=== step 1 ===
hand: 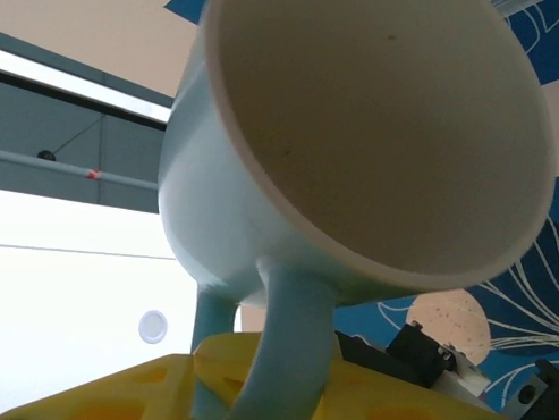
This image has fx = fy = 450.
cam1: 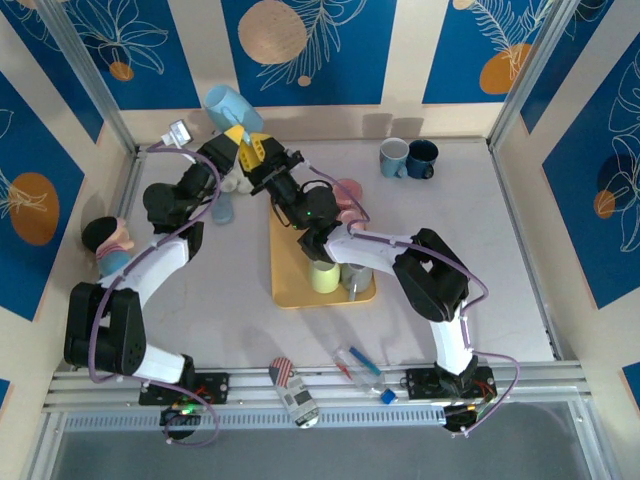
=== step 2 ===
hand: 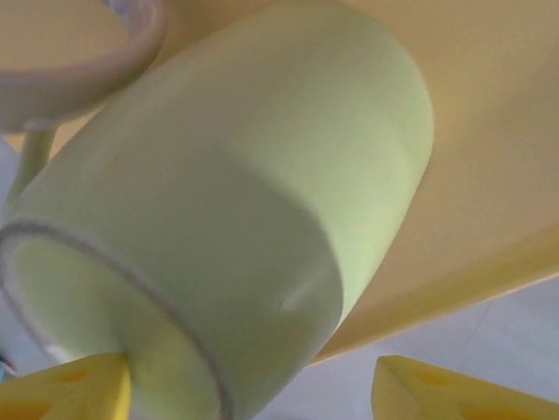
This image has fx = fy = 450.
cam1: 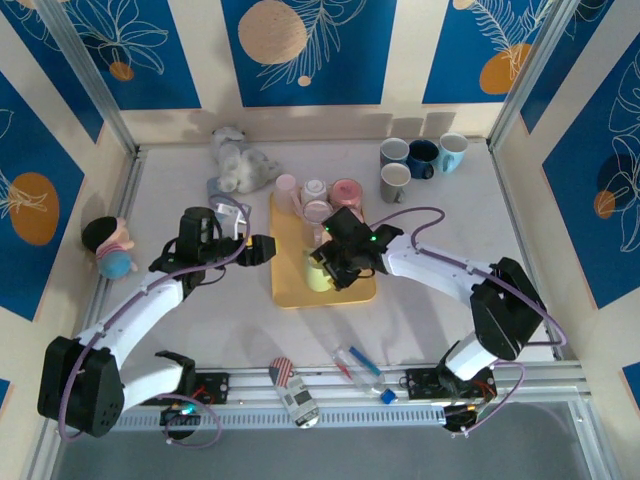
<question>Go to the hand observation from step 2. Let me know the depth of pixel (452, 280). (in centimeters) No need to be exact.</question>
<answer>16 centimeters</answer>
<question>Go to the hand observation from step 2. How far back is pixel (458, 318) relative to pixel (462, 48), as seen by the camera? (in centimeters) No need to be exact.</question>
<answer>6 centimeters</answer>
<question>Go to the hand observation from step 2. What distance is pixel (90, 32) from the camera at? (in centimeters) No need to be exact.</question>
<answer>17 centimeters</answer>
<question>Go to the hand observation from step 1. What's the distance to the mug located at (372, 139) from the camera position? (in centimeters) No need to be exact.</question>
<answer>14 centimeters</answer>
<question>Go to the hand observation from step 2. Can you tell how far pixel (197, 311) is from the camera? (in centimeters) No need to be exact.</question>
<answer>7 centimeters</answer>
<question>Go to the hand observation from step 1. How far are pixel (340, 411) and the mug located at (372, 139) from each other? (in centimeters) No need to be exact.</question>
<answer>9 centimeters</answer>
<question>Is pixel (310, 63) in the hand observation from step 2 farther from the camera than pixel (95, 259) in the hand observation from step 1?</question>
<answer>no</answer>
